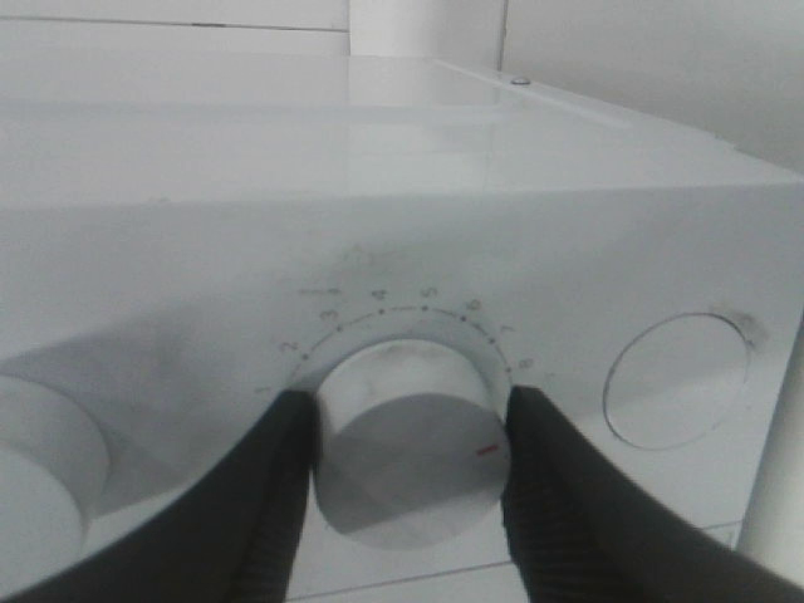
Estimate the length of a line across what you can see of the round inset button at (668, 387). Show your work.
Physical size ≈ 3.6 cm
Opposite edges: (620, 439), (729, 323)
Size in the image = √((729 - 620)² + (439 - 323)²) = 159 px
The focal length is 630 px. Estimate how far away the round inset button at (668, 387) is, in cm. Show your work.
Depth = focal length · physical size / size in the image = 630 · 3.6 / 159 = 14.3 cm
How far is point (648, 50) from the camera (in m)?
0.23
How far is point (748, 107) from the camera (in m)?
0.18
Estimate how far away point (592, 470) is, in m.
0.09
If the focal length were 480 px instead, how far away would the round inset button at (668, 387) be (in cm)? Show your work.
Depth = focal length · physical size / size in the image = 480 · 3.6 / 159 = 10.9 cm
